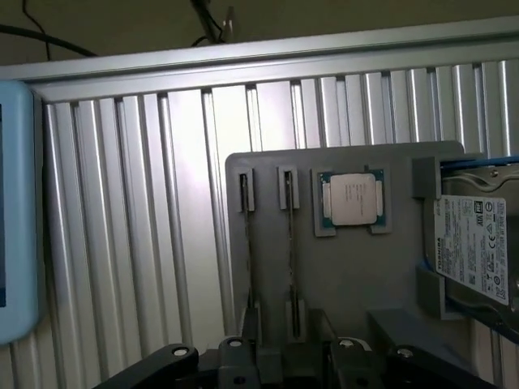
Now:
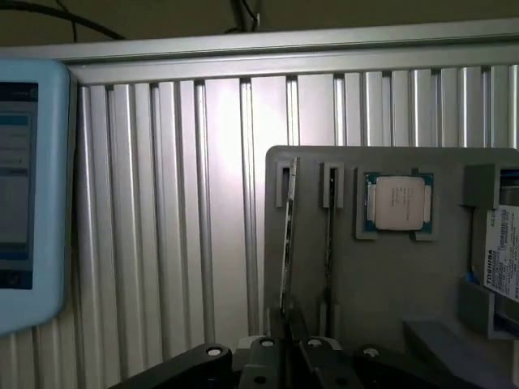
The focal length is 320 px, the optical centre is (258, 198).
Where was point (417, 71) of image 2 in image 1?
[368, 75]
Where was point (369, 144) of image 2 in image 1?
[327, 144]
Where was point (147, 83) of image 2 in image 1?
[112, 98]
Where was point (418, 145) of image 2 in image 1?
[372, 143]
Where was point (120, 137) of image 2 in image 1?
[88, 151]
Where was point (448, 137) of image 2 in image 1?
[401, 133]
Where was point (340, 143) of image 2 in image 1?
[301, 144]
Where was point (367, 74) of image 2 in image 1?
[322, 79]
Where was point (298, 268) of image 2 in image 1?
[266, 267]
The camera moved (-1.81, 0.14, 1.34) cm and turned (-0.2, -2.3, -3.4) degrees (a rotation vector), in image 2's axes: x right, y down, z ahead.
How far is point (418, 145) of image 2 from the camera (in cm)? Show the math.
In image 1: (372, 143)
Lens distortion: small
With the camera's turn undone = (372, 143) rotated by (0.2, 2.3, 3.4) degrees = (390, 148)
Parallax in x = 390 − 418 = -28 px
Pixels from centre = 390 − 258 = 132 px
Depth = (focal length × move right − pixels from centre × move ahead) ÷ parallax = (320 × (-1.81) − 132 × 1.34) ÷ (-28) = (-579.2 − 176.88) ÷ (-28) = -756.08 ÷ (-28) = 27.0 cm
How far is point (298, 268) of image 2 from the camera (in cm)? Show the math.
In image 1: (266, 267)
Lens distortion: small
With the camera's turn undone = (266, 267) rotated by (0.2, 2.3, 3.4) degrees = (275, 267)
Parallax in x = 275 − 298 = -23 px
Pixels from centre = 275 − 258 = 17 px
Depth = (focal length × move right − pixels from centre × move ahead) ÷ parallax = (320 × (-1.81) − 17 × 1.34) ÷ (-23) = (-579.2 − 22.78) ÷ (-23) = -601.98 ÷ (-23) = 26.2 cm
